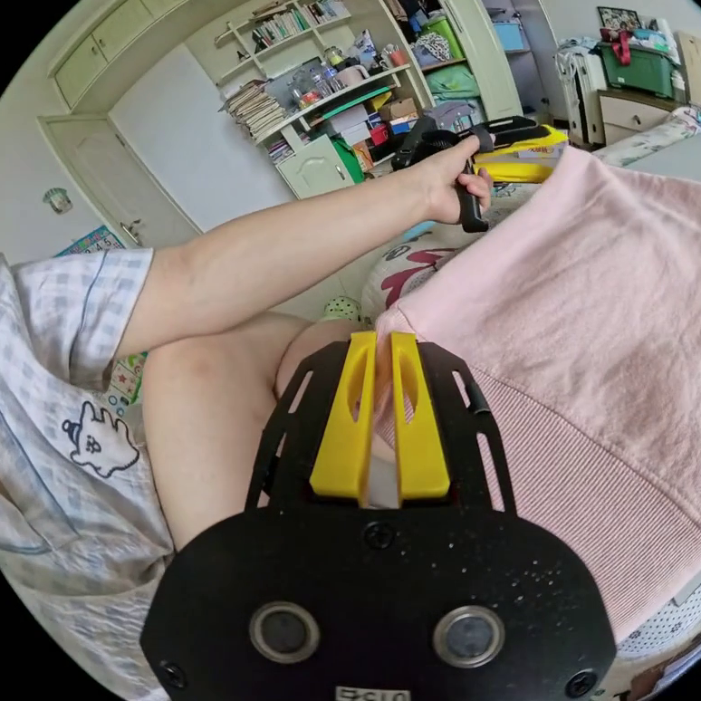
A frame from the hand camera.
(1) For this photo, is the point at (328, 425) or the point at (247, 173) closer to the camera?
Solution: point at (328, 425)
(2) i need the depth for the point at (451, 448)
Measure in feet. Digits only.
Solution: 0.2
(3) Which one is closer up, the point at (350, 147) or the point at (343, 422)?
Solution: point at (343, 422)
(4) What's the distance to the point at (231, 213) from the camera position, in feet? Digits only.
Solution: 5.7
